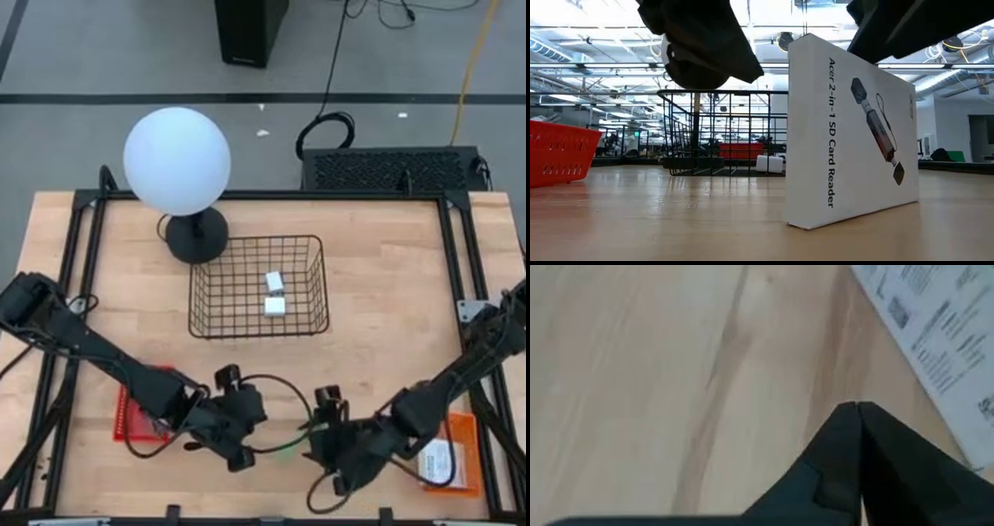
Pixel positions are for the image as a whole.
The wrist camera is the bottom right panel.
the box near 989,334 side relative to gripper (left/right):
Right
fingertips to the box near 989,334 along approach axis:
4.7 cm
